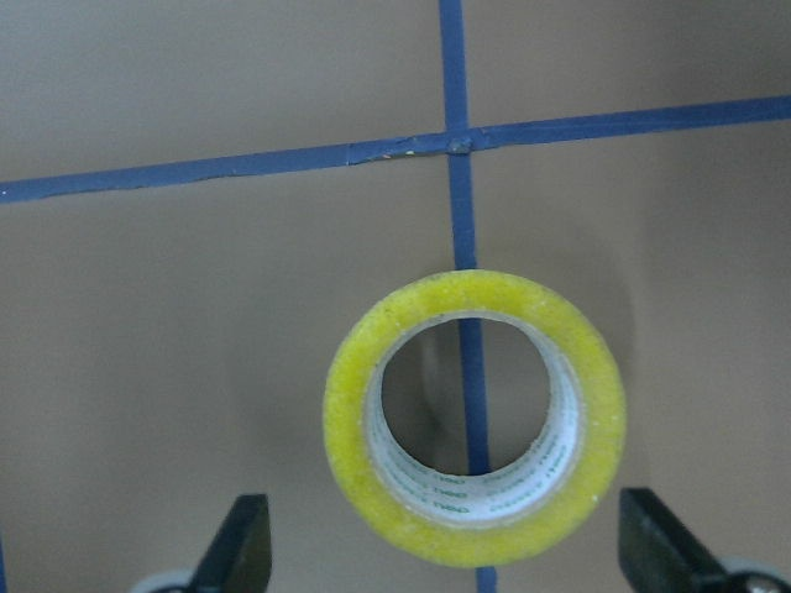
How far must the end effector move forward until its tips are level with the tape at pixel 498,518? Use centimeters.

5.4 cm

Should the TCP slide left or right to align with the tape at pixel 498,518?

Right

